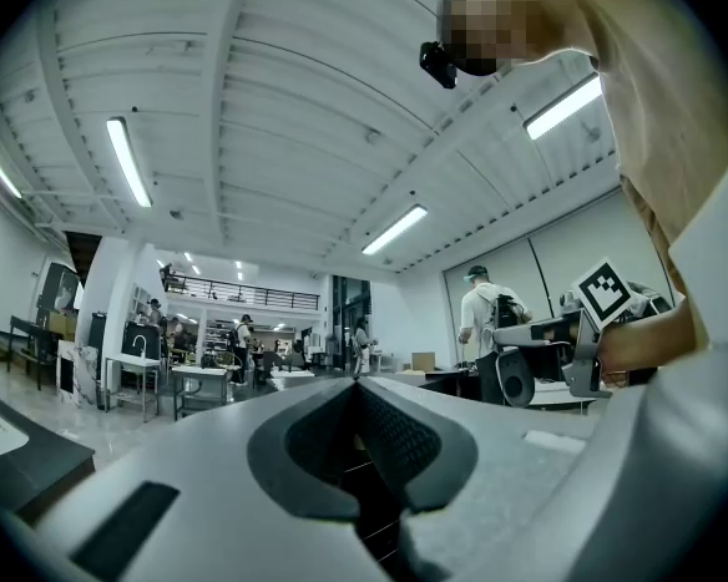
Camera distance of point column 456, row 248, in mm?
around 3313 millimetres
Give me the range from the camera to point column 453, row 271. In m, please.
around 3.559 metres
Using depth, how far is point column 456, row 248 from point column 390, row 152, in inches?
around 92.2 inches
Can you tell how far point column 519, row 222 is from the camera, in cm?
around 236.7 centimetres
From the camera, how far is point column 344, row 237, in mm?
around 3029 millimetres
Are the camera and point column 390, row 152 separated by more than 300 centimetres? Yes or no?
no
